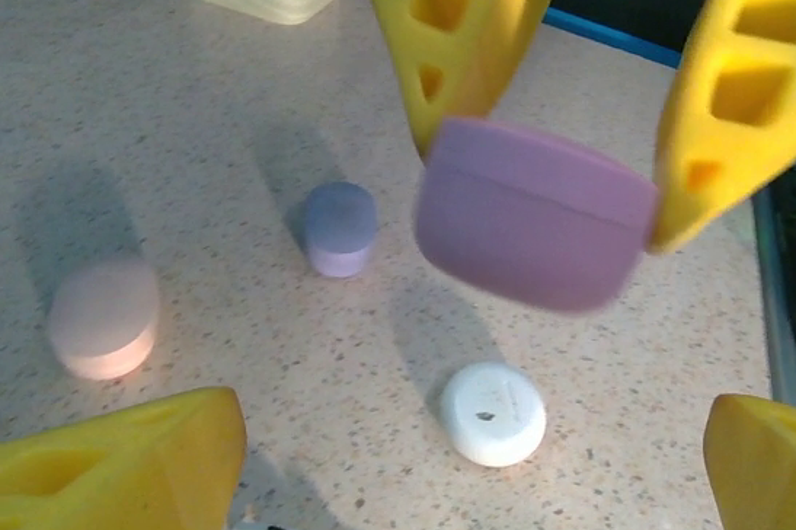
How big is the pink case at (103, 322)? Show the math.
Real size: about 5.5 cm
Edge pixels: (103, 259), (103, 379)
Apparent size = 379 - 259 = 120 px
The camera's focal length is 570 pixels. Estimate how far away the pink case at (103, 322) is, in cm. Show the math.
Distance = focal length * real size / apparent size = 570 * 5.5 / 120 = 26.1 cm
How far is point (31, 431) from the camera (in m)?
0.229
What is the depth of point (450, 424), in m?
0.255
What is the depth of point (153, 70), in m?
0.423
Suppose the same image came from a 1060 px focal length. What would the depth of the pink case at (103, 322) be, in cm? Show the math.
Distance = focal length * real size / apparent size = 1060 * 5.5 / 120 = 48.6 cm
